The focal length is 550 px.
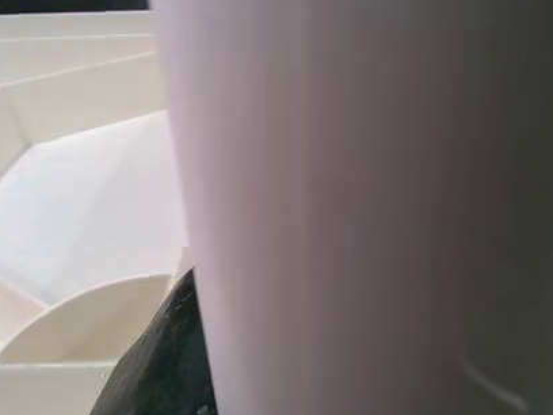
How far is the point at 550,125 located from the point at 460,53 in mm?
10

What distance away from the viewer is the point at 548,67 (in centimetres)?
4.4

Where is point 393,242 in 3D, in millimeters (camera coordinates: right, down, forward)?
(11, 3, 52)

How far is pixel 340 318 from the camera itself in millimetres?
57

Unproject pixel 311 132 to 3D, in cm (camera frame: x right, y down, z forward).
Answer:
(0.3, -0.7, 5.1)

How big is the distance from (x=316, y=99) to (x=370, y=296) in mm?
20

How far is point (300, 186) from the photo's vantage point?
0.174 feet

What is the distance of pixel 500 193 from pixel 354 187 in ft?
0.044

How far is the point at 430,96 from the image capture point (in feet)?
0.152

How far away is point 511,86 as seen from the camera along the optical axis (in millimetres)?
45

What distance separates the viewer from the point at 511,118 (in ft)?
0.150

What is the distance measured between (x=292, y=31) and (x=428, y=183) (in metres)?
0.018

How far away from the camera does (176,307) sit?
70mm

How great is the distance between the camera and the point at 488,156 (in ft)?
0.154

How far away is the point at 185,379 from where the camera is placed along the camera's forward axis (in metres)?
0.063

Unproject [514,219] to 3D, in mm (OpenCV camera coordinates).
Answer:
(22, 1, 49)
